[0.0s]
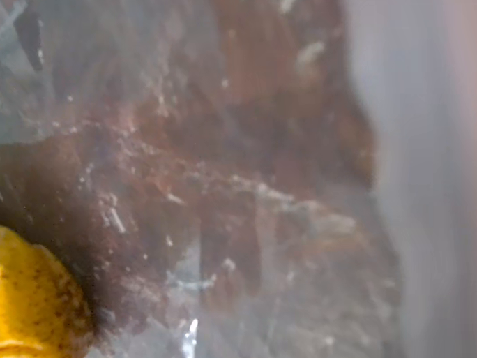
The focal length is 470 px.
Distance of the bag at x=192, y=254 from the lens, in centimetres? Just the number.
8.7
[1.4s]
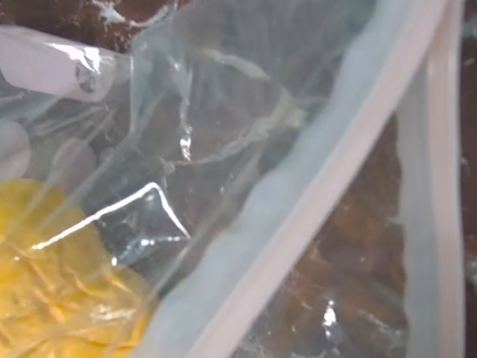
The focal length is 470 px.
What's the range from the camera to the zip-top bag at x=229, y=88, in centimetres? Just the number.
17.4
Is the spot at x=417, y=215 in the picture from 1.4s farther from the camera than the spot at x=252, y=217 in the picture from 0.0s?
yep
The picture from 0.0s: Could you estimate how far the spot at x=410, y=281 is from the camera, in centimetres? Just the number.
6.4
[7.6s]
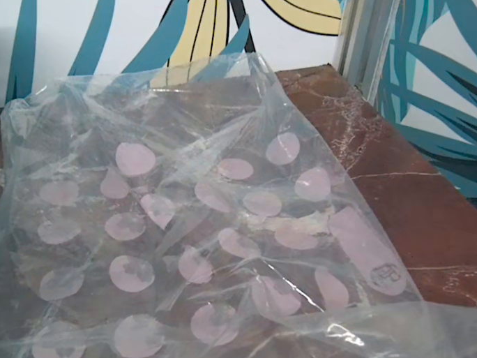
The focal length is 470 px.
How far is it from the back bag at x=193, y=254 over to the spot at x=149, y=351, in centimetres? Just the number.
6.6
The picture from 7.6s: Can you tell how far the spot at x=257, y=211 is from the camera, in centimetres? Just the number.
31.2
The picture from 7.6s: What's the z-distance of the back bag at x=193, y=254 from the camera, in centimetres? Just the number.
27.7
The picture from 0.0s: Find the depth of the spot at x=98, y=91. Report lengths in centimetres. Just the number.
9.7
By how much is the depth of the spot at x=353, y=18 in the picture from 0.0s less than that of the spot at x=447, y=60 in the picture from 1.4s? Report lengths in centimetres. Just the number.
8.5
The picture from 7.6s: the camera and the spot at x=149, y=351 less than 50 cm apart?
yep
